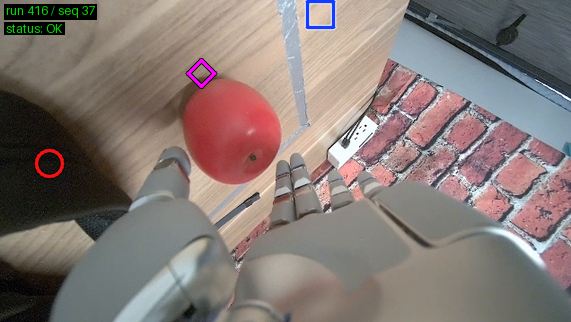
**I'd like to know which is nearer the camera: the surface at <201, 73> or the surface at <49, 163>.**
The surface at <49, 163>

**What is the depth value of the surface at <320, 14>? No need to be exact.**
8 in

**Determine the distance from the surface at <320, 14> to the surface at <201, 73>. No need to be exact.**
5 in

